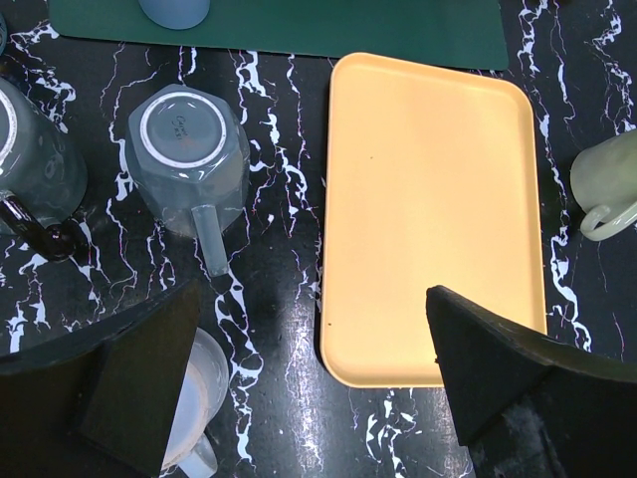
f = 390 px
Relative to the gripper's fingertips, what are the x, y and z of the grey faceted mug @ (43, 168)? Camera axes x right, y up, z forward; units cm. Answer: (-17.3, 6.6, 9.3)
